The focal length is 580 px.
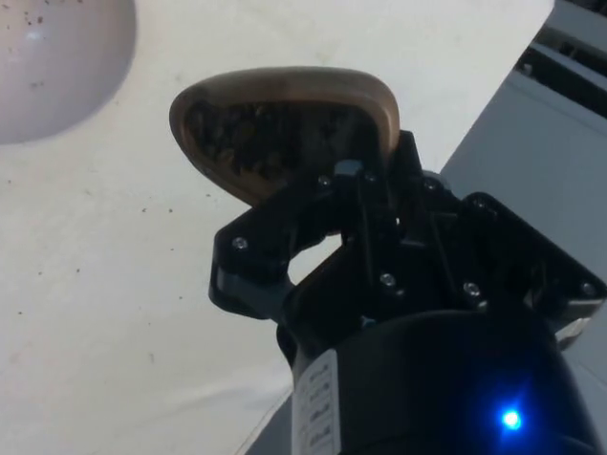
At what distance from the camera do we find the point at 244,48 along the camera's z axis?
0.42 m

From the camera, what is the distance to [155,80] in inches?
15.52

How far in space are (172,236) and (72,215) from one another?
0.09m

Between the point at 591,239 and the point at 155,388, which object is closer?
the point at 155,388

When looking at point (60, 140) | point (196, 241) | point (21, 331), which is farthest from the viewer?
point (196, 241)

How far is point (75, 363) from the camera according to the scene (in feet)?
1.67

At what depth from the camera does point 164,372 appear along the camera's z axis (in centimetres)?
59.7

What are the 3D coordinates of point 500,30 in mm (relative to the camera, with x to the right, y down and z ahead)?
(199, -200, 597)

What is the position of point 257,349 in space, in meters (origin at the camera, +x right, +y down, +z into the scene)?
(-0.054, 0.143, 0.681)

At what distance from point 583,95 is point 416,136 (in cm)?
73.8

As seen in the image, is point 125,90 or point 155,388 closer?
point 125,90

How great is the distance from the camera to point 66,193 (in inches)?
15.92

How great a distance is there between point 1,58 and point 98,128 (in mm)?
78

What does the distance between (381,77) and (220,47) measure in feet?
0.58

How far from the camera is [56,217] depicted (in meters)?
0.41

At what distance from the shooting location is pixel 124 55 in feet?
1.06

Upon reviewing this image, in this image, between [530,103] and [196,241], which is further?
[530,103]

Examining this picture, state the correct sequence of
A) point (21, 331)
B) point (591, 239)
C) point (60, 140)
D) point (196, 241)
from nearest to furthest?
point (60, 140), point (21, 331), point (196, 241), point (591, 239)

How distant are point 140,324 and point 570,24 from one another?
113.1 centimetres

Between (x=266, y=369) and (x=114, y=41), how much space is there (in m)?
0.48

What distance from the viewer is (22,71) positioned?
13.01 inches

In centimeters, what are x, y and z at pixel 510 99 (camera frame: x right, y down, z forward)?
(44.2, -27.2, 125.4)

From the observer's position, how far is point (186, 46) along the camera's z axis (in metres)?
0.39
